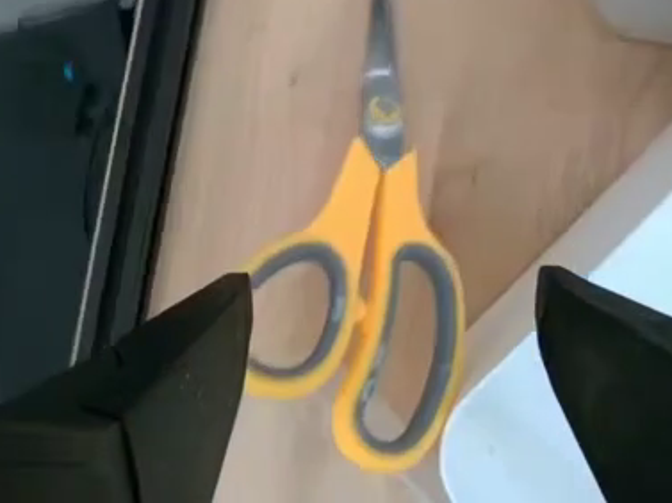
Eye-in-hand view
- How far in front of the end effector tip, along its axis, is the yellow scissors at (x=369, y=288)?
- ~1.9 in
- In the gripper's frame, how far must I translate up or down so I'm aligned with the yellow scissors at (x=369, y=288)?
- down 1.1 in
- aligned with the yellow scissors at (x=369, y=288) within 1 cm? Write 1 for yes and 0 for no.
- 0
